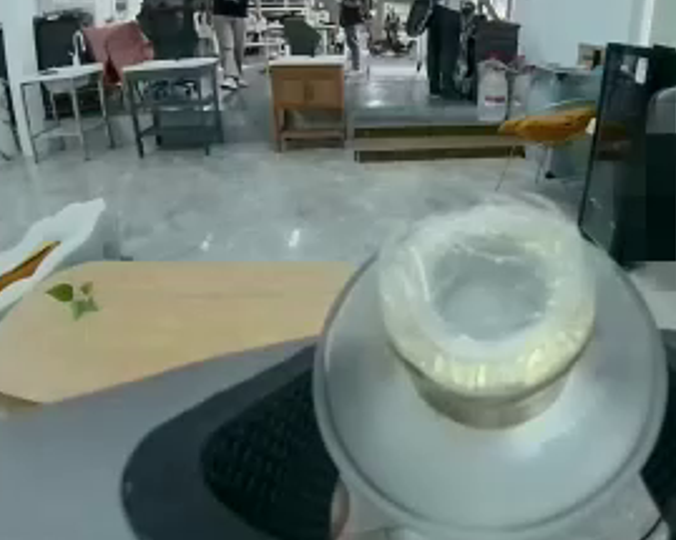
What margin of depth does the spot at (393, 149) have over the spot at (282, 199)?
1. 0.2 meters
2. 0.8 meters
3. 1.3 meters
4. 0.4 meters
4
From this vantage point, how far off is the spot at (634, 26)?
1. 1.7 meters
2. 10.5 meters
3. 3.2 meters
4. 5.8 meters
1
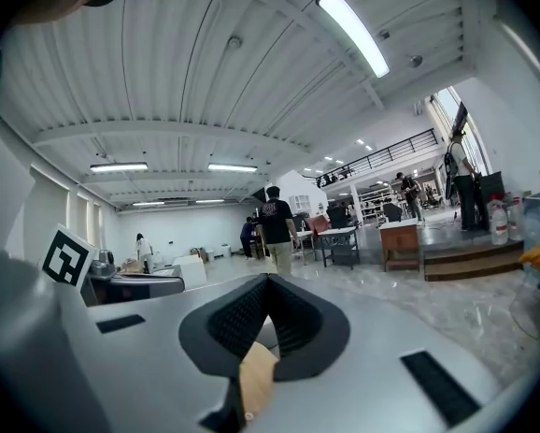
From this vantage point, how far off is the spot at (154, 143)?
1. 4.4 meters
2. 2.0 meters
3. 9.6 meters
2
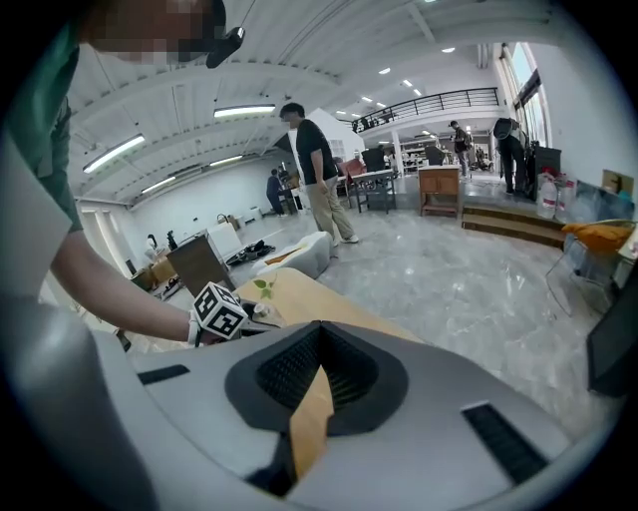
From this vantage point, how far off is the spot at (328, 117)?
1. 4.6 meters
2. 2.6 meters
1
